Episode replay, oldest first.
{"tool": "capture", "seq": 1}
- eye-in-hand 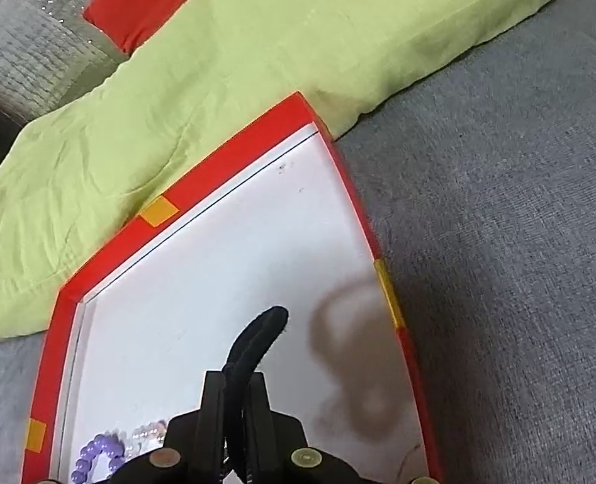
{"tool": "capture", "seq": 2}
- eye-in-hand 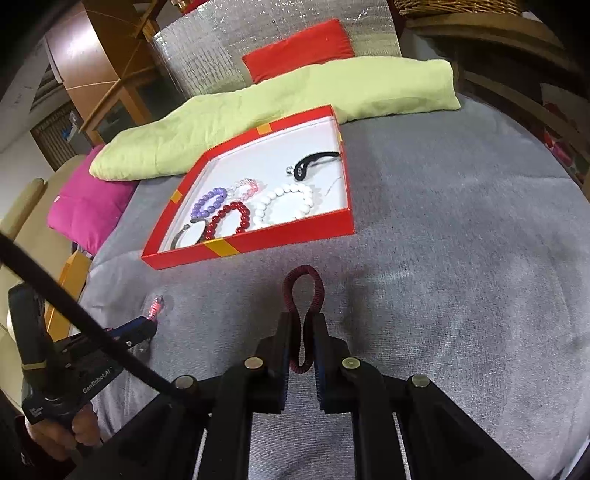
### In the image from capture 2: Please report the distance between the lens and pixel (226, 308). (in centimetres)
It's roughly 18.8 centimetres from the lens.

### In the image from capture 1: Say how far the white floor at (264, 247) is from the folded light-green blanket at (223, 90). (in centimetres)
Approximately 12.1 centimetres.

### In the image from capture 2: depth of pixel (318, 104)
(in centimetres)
About 32.8 centimetres.

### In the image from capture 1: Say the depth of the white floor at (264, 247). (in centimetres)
I'd estimate 20.2 centimetres.

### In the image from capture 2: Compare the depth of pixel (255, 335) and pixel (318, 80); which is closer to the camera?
Pixel (255, 335) is closer.

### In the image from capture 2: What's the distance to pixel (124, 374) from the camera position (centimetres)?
Pixel (124, 374) sits about 18.3 centimetres away.

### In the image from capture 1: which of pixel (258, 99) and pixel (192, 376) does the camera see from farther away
Pixel (258, 99), it's more distant.

